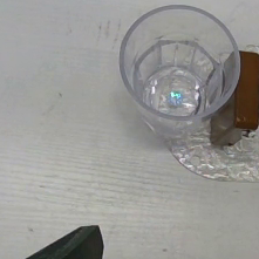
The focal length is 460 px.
true distance the spot at (127, 176) to the spot at (218, 233) (centimetres) = 9.4
viewer distance to the spot at (127, 176) (centimetres) = 39.9
the spot at (135, 14) camera depth (centimetres) = 43.1
